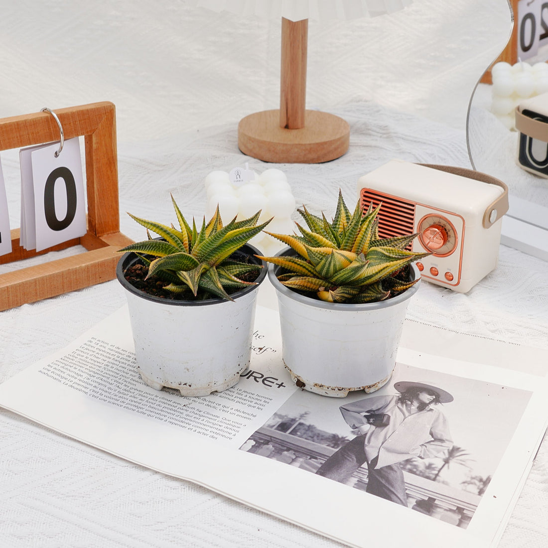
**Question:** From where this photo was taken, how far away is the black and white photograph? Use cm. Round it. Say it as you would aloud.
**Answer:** fifty-six centimetres

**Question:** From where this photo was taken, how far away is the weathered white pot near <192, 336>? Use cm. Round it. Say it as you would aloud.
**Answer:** fifty-six centimetres

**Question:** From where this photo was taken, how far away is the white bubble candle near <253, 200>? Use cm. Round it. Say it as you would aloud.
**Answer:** seventy-one centimetres

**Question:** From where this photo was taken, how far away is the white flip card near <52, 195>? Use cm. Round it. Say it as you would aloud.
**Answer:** sixty-nine centimetres

